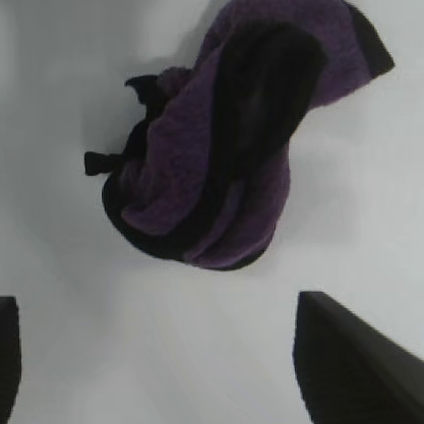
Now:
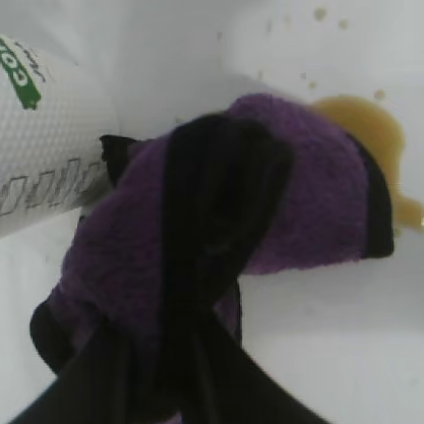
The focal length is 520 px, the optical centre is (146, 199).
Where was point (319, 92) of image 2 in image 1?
out of view
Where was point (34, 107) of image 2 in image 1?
out of view
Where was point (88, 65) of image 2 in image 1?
out of view
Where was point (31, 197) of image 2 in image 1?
out of view
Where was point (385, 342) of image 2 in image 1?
out of view
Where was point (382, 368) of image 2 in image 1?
out of view
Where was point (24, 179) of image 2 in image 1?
out of view
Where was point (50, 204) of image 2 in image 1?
out of view
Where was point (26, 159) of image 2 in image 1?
out of view
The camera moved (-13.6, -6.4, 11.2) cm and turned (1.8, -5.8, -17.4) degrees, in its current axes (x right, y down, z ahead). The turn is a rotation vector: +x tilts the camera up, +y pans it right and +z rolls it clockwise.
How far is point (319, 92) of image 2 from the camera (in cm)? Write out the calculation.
In image 1: out of view, so can't triangulate
Depth by eye ≈ 15.1 cm
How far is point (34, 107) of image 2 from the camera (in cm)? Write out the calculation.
In image 1: out of view, so can't triangulate
Depth by eye ≈ 13.7 cm
